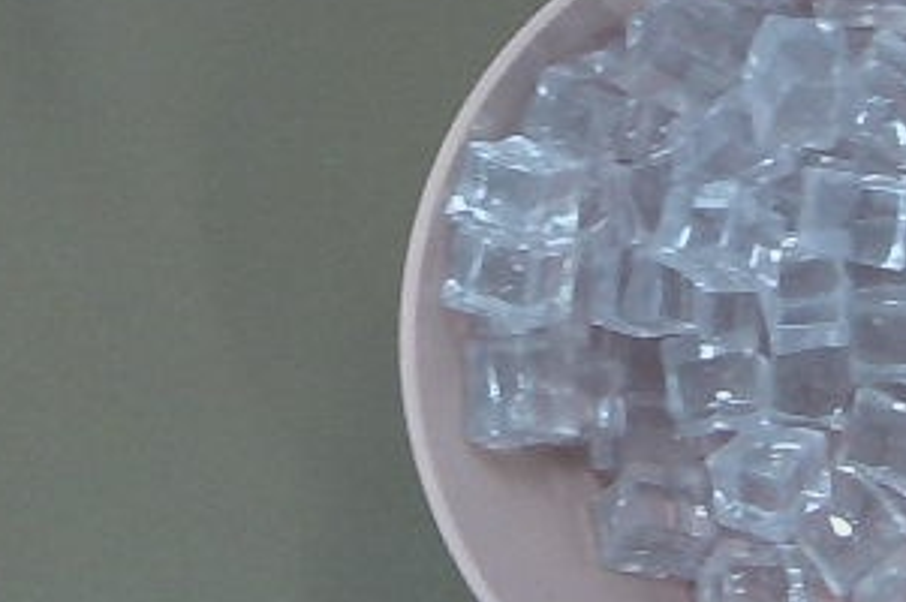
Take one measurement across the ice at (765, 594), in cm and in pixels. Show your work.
True size ~ 2.8 cm
Endpoints: (696, 594), (811, 594)
Size in pixels = 811 - 696 = 115 px
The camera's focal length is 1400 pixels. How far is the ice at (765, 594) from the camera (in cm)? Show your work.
Distance = focal length * true size / size in pixels = 1400 * 2.8 / 115 = 34.1 cm
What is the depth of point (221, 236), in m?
0.413
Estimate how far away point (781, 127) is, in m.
0.321
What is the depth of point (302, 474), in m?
0.411
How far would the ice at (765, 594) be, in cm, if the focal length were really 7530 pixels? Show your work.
Distance = focal length * true size / size in pixels = 7530 * 2.8 / 115 = 183.3 cm
